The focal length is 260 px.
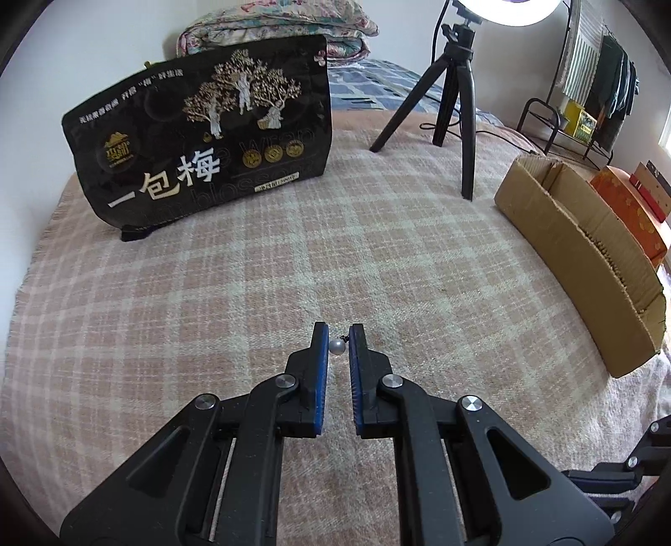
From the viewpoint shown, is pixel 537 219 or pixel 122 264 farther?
pixel 537 219

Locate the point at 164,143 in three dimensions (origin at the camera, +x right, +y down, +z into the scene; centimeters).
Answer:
(-13.7, -9.7, 15.6)

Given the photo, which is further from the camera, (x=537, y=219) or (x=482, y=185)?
(x=482, y=185)

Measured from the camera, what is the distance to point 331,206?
0.228m

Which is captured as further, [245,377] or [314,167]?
[314,167]

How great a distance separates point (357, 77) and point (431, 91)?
24.8 centimetres

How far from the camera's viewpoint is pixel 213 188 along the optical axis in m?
0.205

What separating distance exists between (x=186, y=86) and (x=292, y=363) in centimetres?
20.0

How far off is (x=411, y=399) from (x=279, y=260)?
14.2 cm

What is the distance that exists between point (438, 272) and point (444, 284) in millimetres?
11

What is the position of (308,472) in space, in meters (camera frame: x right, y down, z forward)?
(-0.014, 0.109, 0.103)

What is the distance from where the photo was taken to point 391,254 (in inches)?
7.72

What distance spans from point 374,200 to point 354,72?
0.798 meters

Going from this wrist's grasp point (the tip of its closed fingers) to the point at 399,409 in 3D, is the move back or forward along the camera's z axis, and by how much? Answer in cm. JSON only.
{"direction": "back", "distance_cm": 6.2}

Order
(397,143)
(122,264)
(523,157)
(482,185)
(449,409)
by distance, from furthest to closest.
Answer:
(397,143) > (482,185) > (523,157) > (122,264) > (449,409)

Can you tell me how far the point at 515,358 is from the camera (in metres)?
0.144

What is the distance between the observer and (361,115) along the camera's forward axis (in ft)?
1.235

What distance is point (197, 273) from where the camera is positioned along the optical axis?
174mm

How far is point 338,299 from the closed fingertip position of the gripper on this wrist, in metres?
0.041

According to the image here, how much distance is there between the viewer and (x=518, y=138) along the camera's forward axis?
448 mm

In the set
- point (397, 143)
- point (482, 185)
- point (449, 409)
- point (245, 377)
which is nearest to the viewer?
point (449, 409)

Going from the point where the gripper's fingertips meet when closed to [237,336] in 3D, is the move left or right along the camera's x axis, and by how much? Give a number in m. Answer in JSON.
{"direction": "left", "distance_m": 0.061}

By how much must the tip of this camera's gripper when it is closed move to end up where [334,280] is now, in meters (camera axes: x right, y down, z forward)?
(-0.001, -0.024, 0.049)

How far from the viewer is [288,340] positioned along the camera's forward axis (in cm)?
15.0

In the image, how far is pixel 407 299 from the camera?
17.2 cm

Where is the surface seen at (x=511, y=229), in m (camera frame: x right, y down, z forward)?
(0.188, -0.037, 0.229)

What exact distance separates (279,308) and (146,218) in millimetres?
156
